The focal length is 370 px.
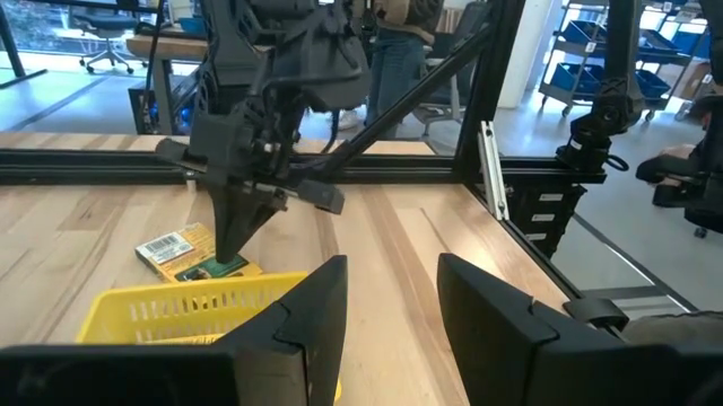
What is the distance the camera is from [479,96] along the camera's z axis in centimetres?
53.5

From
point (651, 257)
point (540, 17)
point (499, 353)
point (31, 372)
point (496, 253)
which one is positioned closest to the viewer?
point (31, 372)

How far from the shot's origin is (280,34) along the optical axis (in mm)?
300

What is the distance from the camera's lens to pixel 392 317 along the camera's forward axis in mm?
341

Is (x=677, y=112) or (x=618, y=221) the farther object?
(x=677, y=112)

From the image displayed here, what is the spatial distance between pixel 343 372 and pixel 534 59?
463.4 cm

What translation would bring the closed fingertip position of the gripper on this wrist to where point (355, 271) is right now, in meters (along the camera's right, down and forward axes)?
(-0.019, 0.050, 0.282)

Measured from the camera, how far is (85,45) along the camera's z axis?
3.728 meters

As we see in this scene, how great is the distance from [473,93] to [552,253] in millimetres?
375

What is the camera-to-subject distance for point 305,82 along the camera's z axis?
0.277 m

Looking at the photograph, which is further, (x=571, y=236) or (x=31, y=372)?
(x=571, y=236)

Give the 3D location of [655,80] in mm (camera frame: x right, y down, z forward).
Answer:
(3547, -1533, 4394)

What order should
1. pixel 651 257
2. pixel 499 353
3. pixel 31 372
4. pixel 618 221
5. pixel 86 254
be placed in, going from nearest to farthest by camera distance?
1. pixel 31 372
2. pixel 499 353
3. pixel 86 254
4. pixel 651 257
5. pixel 618 221

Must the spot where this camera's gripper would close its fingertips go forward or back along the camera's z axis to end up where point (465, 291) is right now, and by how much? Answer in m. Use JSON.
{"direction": "back", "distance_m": 0.024}

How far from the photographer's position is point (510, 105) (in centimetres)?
413.3

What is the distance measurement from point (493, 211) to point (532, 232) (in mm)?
204

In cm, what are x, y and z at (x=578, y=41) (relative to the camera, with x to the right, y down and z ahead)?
(225.6, -173.8, 379.7)

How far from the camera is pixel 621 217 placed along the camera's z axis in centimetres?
240.1

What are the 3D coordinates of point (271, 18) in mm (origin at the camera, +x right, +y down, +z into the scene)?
(-79, -161, 311)

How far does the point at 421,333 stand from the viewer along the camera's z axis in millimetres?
328

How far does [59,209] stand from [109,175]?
0.252ft

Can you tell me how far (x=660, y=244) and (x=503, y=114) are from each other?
7.471ft

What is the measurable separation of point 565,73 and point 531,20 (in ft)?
2.287

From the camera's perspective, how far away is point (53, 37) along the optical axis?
3648 millimetres

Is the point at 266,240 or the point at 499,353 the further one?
the point at 266,240

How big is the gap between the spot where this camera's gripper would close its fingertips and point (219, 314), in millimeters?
222

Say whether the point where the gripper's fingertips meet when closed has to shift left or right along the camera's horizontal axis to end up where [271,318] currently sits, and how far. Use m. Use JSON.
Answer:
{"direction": "left", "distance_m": 0.027}
